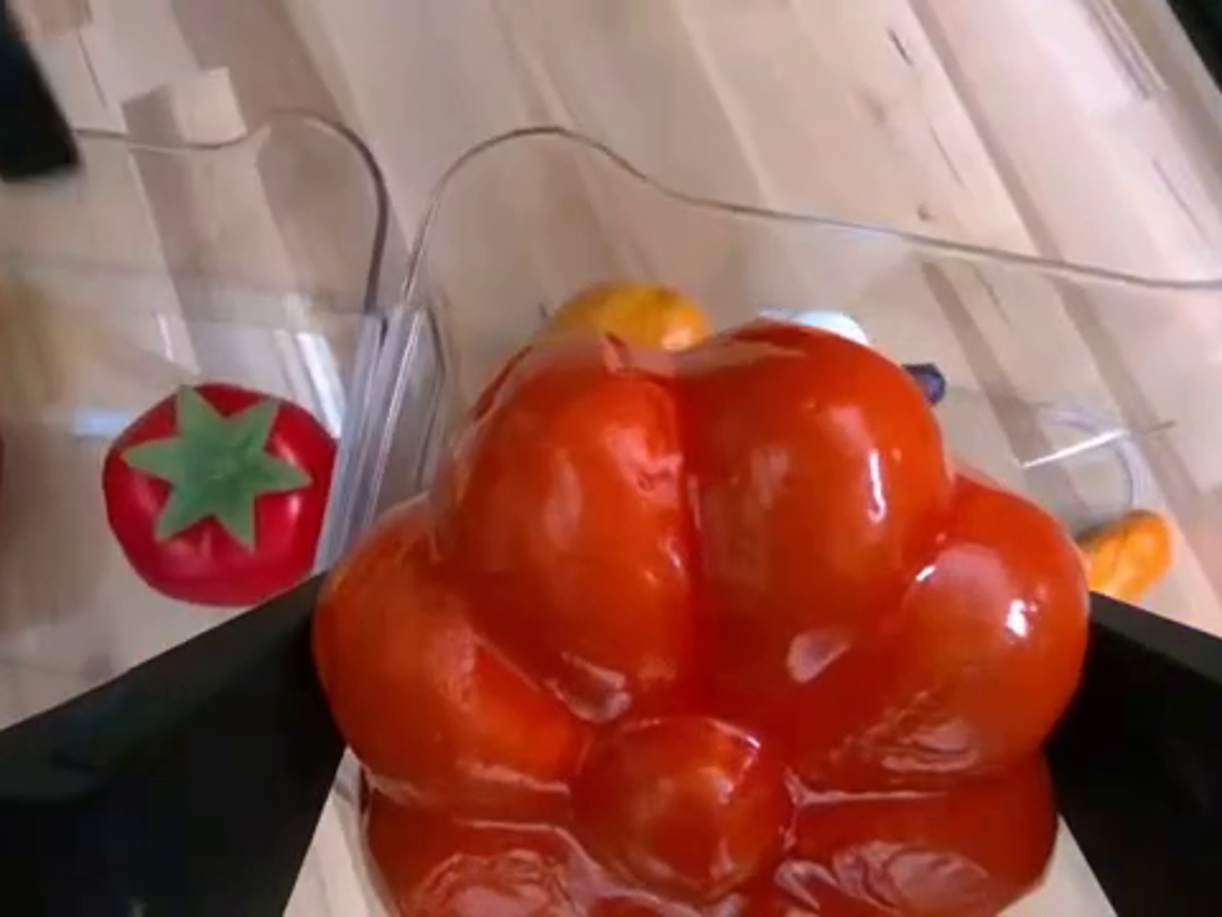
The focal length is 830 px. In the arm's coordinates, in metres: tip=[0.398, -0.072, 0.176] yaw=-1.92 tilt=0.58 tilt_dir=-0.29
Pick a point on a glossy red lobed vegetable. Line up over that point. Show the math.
Glossy red lobed vegetable: at (701, 640)
Where the gripper would land: (689, 604)
Offset right in the picture ≈ -0.001 m
Offset up in the picture ≈ -0.005 m
Picture right, in the arm's axes = (cos(yaw), sin(yaw)) = (cos(-1.92), sin(-1.92)) = (-0.342, -0.940)
Picture up, in the arm's axes = (-sin(yaw), cos(yaw)) = (0.940, -0.342)
Move = offset right × picture right + offset up × picture up = -0.001 × (-0.342, -0.940) + (-0.005) × (0.940, -0.342) = (-0.004, 0.003) m
Target = tip + move = (0.398, -0.072) + (-0.004, 0.003) = (0.394, -0.069) m
Distance to move = √((-0.004)² + 0.003²) = 0.005 m
Lined up already (within 0.02 m)? 0.005 < 0.02, so yes
